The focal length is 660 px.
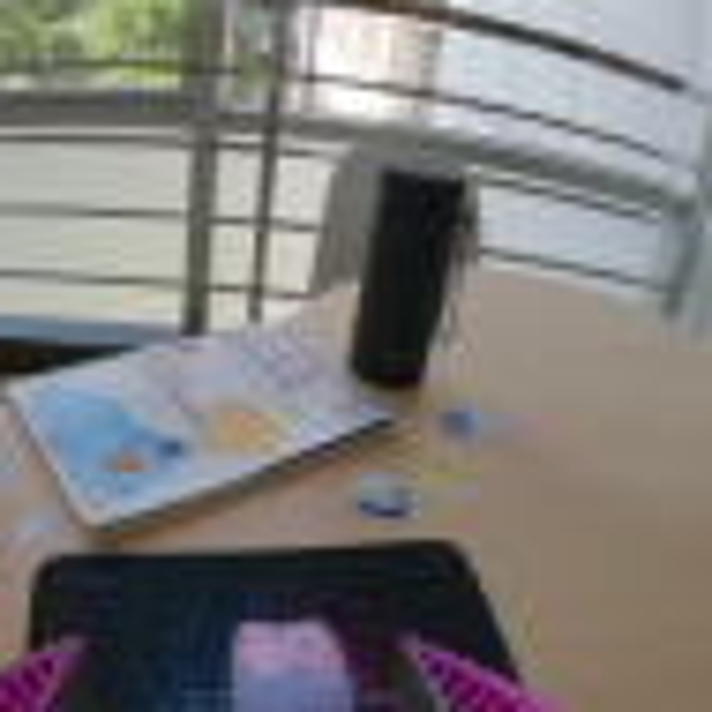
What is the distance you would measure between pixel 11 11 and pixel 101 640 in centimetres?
171.3

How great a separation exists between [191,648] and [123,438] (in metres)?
0.199

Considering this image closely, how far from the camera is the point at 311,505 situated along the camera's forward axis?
1.584 feet

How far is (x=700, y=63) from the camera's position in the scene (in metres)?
1.751

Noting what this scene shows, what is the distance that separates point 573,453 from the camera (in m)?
0.604

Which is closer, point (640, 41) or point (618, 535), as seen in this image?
point (618, 535)

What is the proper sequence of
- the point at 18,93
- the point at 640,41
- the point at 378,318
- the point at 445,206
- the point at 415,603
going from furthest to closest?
1. the point at 640,41
2. the point at 18,93
3. the point at 378,318
4. the point at 445,206
5. the point at 415,603

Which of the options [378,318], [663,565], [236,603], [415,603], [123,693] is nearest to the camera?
[123,693]

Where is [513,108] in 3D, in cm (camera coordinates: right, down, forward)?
(44.2, -66.3, 164.7)

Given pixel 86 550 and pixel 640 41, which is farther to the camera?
pixel 640 41

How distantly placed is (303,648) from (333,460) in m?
0.213

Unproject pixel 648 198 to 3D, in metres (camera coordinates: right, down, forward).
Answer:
(0.920, -0.493, 1.849)

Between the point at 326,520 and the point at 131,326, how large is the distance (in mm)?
1538

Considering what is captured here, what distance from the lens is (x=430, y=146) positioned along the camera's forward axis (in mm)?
1731

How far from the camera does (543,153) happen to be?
69.84 inches

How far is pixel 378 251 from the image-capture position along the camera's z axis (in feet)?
1.942

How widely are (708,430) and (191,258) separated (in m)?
1.441

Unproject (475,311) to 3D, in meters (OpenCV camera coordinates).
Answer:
(0.158, -0.060, 0.846)

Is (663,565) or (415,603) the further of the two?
(663,565)

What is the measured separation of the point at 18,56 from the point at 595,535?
68.92 inches

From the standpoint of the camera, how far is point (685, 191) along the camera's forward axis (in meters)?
1.848

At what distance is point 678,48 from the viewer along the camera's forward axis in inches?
72.74

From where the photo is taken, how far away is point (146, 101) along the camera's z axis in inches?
63.14
